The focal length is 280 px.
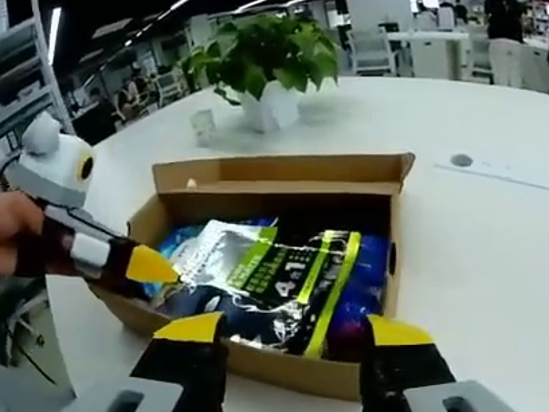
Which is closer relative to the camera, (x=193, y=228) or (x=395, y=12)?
(x=193, y=228)

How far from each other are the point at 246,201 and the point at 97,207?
0.510m

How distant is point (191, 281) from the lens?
0.756 ft

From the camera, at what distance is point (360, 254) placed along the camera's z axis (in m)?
0.209

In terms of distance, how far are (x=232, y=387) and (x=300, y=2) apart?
20.786 ft

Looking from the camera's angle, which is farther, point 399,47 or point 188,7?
point 188,7

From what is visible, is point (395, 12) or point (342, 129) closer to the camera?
point (342, 129)

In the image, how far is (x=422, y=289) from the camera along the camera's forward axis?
0.786 feet

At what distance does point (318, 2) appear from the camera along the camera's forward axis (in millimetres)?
4657

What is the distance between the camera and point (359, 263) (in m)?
0.202

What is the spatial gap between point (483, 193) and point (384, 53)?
119.49 inches

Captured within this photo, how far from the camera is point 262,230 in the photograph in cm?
26.4

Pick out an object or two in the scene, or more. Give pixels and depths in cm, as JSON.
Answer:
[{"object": "open shoe box", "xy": [250, 350], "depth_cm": 16.2}]

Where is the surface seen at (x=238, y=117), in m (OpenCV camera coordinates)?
(-0.120, -0.287, 0.890)

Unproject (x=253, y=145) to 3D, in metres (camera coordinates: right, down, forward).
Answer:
(-0.050, -0.139, 0.646)

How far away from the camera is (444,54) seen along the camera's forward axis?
87.83 inches

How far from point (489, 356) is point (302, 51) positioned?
1.995 ft

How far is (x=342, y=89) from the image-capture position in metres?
0.900
